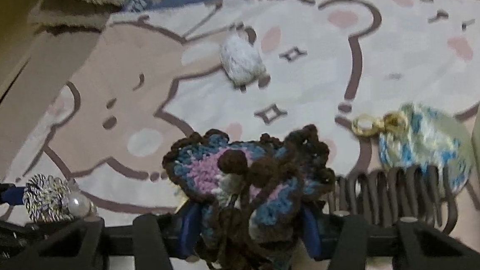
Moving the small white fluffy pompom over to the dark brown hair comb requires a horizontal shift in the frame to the right.
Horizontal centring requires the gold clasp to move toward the left.
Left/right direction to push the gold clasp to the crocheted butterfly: left.
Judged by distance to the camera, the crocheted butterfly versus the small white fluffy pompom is closer.
